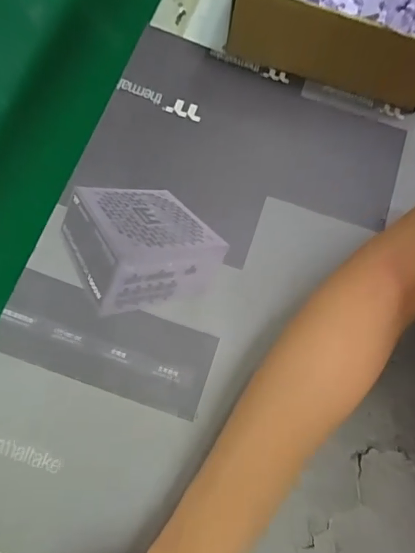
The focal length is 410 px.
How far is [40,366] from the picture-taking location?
29.9 cm

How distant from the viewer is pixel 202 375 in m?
0.320

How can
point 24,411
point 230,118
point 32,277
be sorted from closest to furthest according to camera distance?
point 24,411
point 32,277
point 230,118

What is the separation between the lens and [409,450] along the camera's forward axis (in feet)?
1.010

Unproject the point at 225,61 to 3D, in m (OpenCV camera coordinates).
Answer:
(0.012, -0.209, 0.451)

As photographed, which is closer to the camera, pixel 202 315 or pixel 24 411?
pixel 24 411

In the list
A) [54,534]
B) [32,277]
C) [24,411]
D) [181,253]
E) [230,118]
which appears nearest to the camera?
[54,534]

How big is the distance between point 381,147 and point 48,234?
335mm

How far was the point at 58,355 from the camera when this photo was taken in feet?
1.001

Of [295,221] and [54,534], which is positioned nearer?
[54,534]

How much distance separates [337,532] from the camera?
0.918 ft

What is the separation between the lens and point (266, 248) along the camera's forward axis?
368 mm

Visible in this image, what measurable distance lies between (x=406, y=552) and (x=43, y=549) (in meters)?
0.258

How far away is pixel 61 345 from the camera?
1.011ft

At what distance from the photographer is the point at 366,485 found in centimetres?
29.3

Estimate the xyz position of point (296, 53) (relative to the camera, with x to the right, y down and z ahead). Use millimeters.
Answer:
(81, -208, 440)

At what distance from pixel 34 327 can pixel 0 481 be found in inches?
4.50

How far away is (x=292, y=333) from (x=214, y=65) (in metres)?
0.304

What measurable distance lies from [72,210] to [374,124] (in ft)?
1.006

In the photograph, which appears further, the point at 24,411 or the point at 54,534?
the point at 24,411

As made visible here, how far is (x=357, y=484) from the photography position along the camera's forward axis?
0.961 ft

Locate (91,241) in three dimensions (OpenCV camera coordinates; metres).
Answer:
(-0.102, -0.025, 0.347)

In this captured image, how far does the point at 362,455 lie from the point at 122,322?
0.209 metres
